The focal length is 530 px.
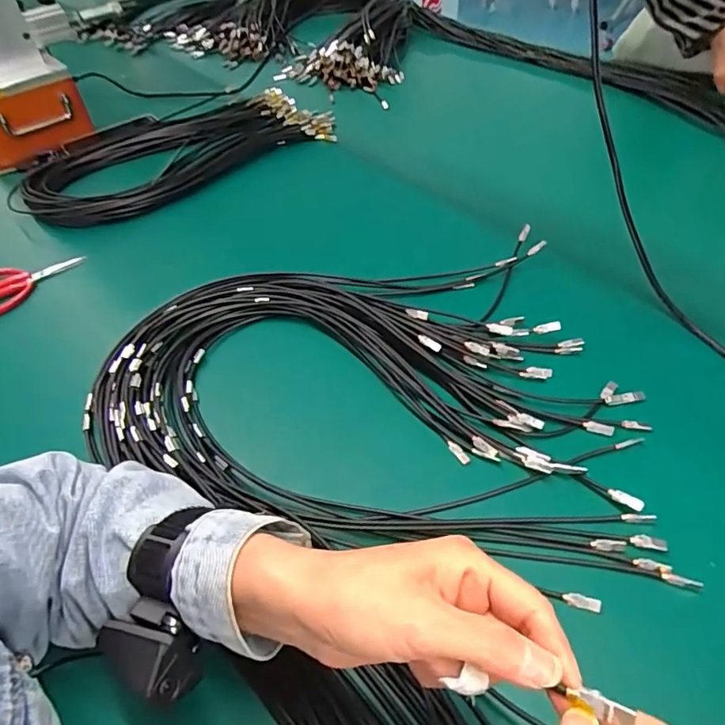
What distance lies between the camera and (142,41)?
1276 millimetres

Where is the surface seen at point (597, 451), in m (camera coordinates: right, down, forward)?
(0.198, 0.075, 0.447)

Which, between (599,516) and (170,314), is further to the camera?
(170,314)

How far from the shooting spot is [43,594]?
303 millimetres

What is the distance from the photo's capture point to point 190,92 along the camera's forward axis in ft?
3.375

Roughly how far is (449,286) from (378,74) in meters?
0.636

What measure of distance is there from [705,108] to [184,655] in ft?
3.309

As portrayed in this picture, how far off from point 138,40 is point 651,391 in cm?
138.2

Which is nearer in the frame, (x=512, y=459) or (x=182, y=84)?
(x=512, y=459)

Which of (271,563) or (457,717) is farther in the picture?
(457,717)

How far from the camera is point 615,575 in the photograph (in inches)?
14.91

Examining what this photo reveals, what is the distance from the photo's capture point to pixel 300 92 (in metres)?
1.065

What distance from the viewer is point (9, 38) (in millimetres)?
827

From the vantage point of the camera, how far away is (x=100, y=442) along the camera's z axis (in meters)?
0.484

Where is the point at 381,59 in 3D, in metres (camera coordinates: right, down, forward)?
(0.037, -0.609, 1.070)

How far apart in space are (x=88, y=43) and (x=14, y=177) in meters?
0.626

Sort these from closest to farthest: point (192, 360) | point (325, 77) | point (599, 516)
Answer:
1. point (599, 516)
2. point (192, 360)
3. point (325, 77)

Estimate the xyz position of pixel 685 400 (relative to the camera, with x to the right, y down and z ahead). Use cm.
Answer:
(28.5, 3.4, 47.0)

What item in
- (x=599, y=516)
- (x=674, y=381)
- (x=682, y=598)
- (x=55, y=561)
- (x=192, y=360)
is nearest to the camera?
(x=55, y=561)

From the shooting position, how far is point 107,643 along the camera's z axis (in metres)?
0.305

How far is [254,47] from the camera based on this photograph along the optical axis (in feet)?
3.872

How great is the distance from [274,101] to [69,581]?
2.911 feet

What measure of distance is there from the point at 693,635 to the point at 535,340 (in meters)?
0.272
